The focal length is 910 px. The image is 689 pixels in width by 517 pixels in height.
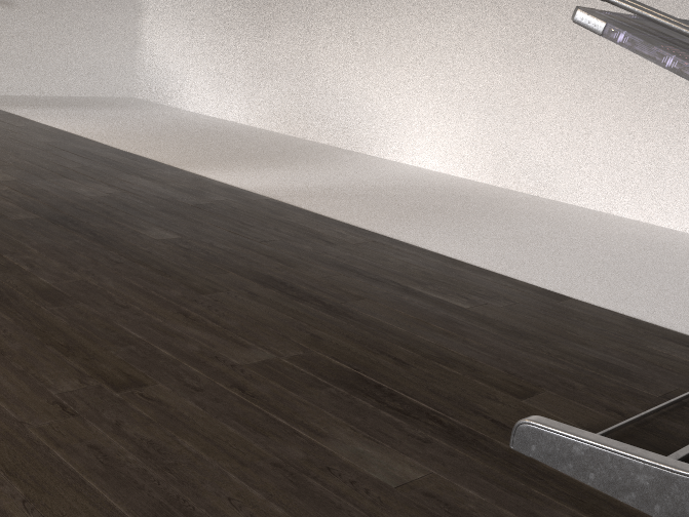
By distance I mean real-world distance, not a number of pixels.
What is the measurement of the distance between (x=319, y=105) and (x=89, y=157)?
1.89 m

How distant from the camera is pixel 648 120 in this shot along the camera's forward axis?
14.6ft

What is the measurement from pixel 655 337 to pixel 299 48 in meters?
4.22

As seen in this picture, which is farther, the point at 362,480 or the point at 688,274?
the point at 688,274

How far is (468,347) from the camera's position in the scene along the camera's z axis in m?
2.51

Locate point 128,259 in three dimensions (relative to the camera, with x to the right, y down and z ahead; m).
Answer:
(-0.71, 0.00, 3.07)

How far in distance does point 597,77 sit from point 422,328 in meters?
2.54

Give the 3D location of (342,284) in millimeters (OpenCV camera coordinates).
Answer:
(-6, 84, 2995)

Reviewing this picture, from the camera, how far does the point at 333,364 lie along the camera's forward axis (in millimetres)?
2311

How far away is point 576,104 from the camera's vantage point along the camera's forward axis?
4.73 meters

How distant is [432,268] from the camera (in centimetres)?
329

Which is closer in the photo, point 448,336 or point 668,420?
point 668,420

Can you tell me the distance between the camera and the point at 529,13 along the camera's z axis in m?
4.89

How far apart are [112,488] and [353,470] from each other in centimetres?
44

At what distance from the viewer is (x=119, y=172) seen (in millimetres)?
4553

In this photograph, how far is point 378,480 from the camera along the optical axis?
1.76 meters

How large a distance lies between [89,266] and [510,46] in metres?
2.95

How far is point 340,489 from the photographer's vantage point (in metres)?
1.72

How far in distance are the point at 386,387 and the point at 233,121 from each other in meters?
5.11

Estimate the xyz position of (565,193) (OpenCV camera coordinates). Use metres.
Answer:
(1.19, -0.35, 4.85)

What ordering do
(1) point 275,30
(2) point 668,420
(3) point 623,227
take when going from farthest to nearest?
(1) point 275,30 > (3) point 623,227 > (2) point 668,420

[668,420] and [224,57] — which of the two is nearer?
[668,420]

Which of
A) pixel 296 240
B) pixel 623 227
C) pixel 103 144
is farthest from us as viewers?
pixel 103 144
